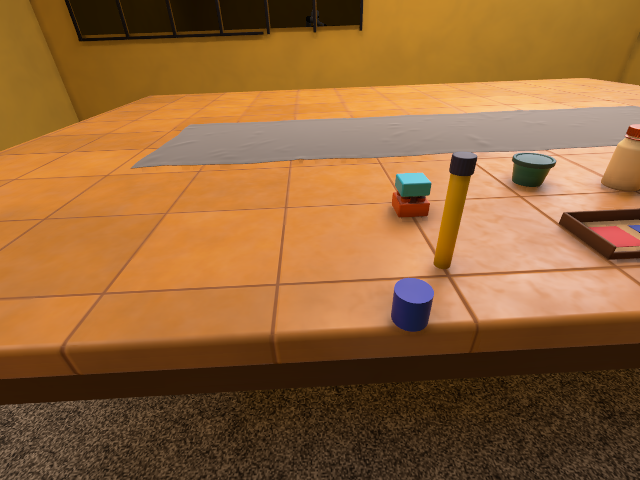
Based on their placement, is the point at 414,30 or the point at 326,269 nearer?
the point at 326,269

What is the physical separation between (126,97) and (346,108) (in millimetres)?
2467

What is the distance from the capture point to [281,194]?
64.7 centimetres

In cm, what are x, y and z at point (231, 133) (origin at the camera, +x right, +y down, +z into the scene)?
(-29.8, -35.9, 108.3)

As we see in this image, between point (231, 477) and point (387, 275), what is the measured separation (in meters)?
0.833

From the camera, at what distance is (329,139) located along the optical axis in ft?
3.217

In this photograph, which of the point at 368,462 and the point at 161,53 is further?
the point at 161,53

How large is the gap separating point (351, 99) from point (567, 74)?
8.577 ft

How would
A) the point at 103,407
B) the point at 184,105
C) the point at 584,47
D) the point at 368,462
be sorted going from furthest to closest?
1. the point at 584,47
2. the point at 184,105
3. the point at 103,407
4. the point at 368,462

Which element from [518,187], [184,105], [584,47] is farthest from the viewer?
[584,47]

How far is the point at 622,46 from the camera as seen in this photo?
2.827m

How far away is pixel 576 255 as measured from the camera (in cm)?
44.2

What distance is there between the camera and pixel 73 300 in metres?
0.397

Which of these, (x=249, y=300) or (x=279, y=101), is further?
(x=279, y=101)

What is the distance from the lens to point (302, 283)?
41.0 cm

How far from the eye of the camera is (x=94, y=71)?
276.0cm

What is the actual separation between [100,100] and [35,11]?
70.3 centimetres

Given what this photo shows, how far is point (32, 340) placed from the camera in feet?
1.131

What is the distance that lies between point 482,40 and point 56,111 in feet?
12.018

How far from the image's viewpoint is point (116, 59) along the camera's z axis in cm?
272.0

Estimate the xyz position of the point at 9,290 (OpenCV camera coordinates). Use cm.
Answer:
(-40.3, 6.5, 41.7)

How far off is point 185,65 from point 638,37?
3.921 m

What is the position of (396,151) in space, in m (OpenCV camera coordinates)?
(0.204, -0.236, 0.858)
